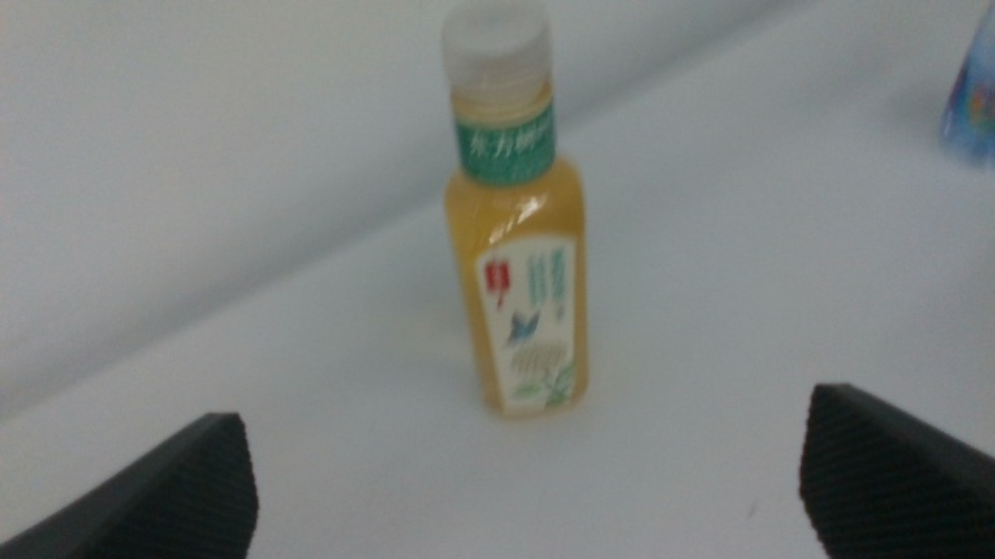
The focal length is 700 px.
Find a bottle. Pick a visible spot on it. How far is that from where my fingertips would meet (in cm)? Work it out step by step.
Where the fingertips would meet: pixel (526, 451), depth ≈ 11.9 cm
Bottle: pixel (513, 191), depth ≈ 28.8 cm
Ahead = object depth - fingertip depth = 28.8 - 11.9 = 16.9 cm
Right of the fingertips ≈ 0.0 cm
Down from the fingertips ≈ -6.6 cm
Straight-line distance = sqrt(ahead^2 + right^2 + down^2) = sqrt(16.9^2 + 0.0^2 + (-6.6)^2) = 18.1 cm
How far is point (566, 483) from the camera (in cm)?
35.9
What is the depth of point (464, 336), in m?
0.434
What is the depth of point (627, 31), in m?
0.592
